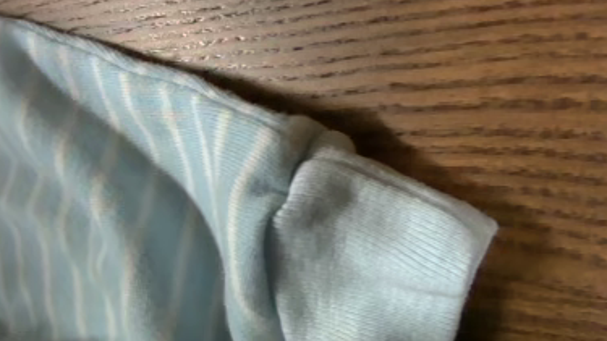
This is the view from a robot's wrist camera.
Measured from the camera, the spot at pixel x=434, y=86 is 8.6 centimeters away.
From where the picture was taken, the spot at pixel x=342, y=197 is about 8.6 centimeters away.
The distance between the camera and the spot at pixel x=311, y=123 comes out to 9.4 centimeters.
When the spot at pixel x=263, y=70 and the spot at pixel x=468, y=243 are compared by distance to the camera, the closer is the spot at pixel x=468, y=243.
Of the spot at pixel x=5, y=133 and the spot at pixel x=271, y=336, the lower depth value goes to the spot at pixel x=271, y=336.
